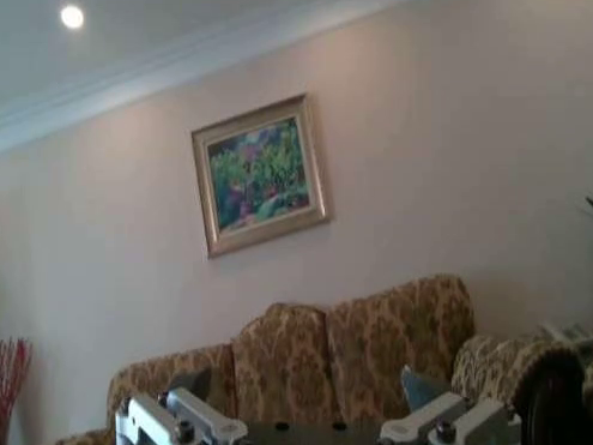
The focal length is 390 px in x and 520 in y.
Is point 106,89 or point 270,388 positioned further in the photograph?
point 106,89

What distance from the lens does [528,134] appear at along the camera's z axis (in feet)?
8.08

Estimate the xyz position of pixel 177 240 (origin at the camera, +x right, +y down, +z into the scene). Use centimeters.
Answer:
(-79.2, 9.0, 256.2)

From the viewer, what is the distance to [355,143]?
2.56 metres

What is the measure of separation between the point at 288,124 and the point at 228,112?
421 mm

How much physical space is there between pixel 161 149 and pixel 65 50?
76.1 centimetres

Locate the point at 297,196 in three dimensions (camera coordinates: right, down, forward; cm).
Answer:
(0.3, -12.7, 255.5)

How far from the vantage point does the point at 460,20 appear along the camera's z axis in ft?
8.53

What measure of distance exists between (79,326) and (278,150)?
5.242ft

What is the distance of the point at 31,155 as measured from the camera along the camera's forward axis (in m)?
2.76

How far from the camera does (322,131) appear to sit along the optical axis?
8.498 feet

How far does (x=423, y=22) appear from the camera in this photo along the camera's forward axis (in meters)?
2.62

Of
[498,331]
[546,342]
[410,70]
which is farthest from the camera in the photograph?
[410,70]

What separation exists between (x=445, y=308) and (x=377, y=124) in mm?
996

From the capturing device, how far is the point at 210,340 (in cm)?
244.6

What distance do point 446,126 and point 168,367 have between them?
79.05 inches

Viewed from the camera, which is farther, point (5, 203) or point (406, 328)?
point (5, 203)

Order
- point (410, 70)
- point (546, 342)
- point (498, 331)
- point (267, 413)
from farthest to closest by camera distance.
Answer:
1. point (410, 70)
2. point (498, 331)
3. point (267, 413)
4. point (546, 342)

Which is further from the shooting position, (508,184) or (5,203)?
(5,203)

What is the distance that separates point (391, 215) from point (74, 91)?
229.9cm

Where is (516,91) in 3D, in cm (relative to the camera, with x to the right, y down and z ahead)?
(136.8, -60.7, 250.3)

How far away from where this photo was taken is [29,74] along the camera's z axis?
8.526ft

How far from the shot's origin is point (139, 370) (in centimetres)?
215.8
